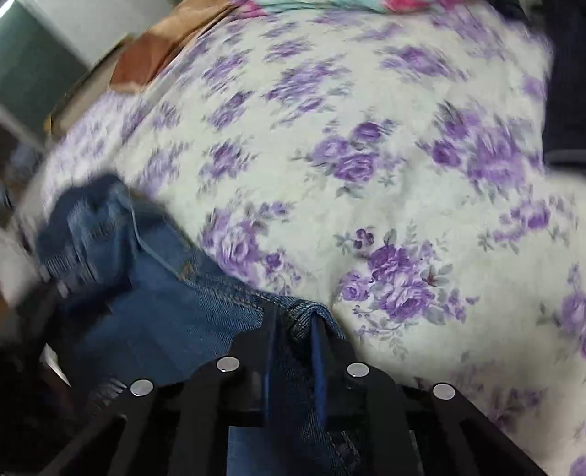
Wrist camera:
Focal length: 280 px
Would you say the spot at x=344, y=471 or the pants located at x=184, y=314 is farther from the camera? the pants located at x=184, y=314
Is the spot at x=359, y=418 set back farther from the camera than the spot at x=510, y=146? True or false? false
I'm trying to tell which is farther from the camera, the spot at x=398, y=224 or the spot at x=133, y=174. the spot at x=133, y=174
